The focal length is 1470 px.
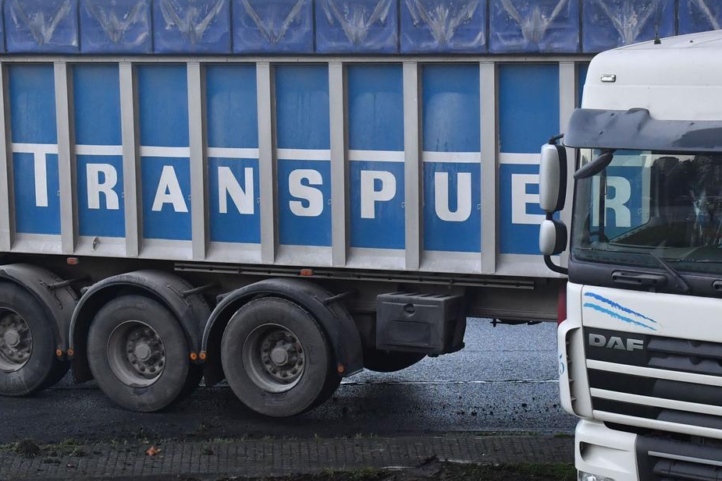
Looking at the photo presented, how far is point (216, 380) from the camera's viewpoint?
12.5 metres

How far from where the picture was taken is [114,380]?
12797mm

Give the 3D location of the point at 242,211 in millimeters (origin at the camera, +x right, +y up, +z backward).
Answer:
(-962, 234, -12249)

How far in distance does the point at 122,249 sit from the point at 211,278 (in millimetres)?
785

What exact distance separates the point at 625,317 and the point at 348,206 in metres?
5.10

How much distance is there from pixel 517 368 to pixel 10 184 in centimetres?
504

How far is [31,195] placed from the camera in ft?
43.2

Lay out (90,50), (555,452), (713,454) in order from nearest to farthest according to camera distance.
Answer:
1. (713,454)
2. (555,452)
3. (90,50)

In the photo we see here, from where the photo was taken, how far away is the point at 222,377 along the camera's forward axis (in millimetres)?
12451

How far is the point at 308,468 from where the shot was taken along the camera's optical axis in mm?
10368

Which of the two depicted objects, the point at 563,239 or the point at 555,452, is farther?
the point at 555,452

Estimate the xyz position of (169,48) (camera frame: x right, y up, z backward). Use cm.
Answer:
(-153, 155, -1218)

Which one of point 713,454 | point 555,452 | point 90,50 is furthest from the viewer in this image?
point 90,50

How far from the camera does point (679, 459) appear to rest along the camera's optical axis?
689cm

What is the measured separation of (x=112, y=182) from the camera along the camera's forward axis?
12.8m

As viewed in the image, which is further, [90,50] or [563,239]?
[90,50]

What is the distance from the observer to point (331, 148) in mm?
11744

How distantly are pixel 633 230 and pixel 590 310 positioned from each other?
1.46ft

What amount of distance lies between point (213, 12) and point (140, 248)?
84.0 inches

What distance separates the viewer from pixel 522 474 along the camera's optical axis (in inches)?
388

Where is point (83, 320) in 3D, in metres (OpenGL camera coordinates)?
(-2.34, -0.68, -12.82)

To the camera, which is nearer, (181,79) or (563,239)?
(563,239)

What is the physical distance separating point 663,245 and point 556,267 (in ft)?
2.95
